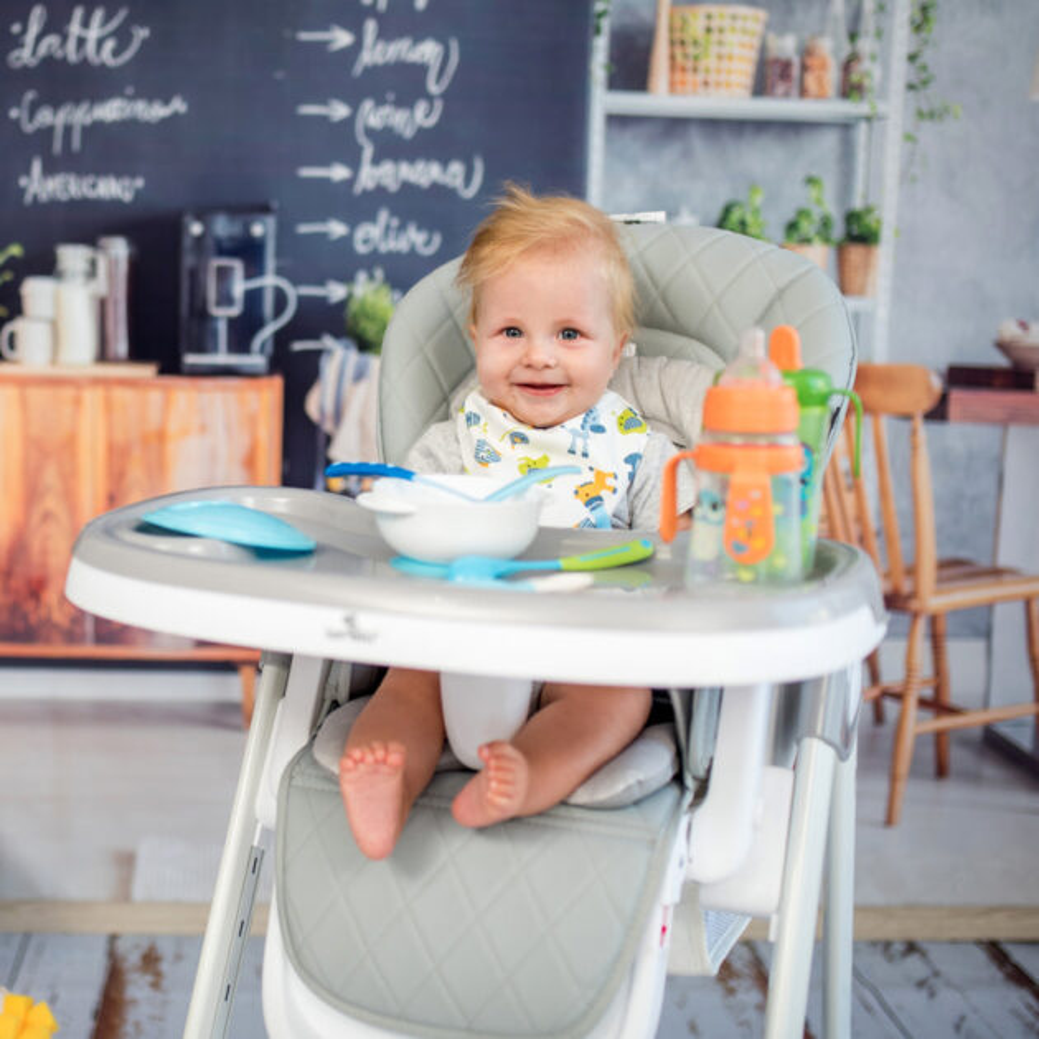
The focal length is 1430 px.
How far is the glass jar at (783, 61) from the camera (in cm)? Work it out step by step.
Opposite edges: (782, 33), (781, 98)
Physical span across the view ≈ 15.7 cm
Span in pixels = √((782 - 781)² + (98 - 33)²) = 65 px
Depth = focal length × physical span / span in pixels = 1430 × 15.7 / 65 = 345.4 cm
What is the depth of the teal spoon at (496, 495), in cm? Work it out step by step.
Opposite edges: (326, 468), (581, 473)
Physical span across the view ≈ 22.1 cm
Span in pixels = √((581 - 326)² + (473 - 468)²) = 255 px
Depth = focal length × physical span / span in pixels = 1430 × 22.1 / 255 = 123.9 cm
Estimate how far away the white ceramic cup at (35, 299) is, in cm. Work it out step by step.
Opposite edges: (38, 276), (38, 319)
Physical span across the view ≈ 9.7 cm
Span in pixels = 319 - 276 = 43 px
Depth = focal length × physical span / span in pixels = 1430 × 9.7 / 43 = 322.6 cm
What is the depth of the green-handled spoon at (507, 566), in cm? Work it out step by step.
Opposite edges: (393, 567), (656, 549)
Physical span across the view ≈ 21.3 cm
Span in pixels = √((656 - 393)² + (567 - 549)²) = 264 px
Depth = focal length × physical span / span in pixels = 1430 × 21.3 / 264 = 115.4 cm
